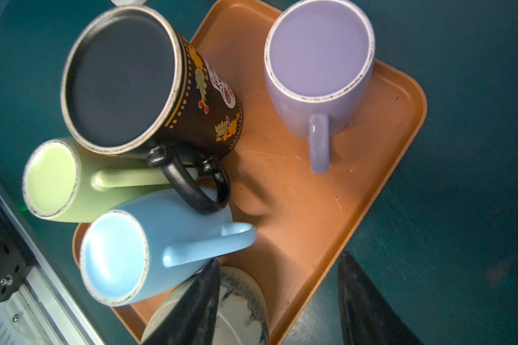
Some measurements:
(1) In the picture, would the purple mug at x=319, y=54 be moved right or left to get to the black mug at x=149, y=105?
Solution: left
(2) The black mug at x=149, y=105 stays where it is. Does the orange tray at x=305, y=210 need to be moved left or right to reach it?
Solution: left
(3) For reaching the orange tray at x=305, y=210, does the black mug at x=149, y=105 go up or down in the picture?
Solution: down
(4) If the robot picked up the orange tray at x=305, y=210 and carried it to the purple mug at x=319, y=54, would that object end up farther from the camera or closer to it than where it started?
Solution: closer
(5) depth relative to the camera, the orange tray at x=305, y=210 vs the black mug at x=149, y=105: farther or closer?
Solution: farther
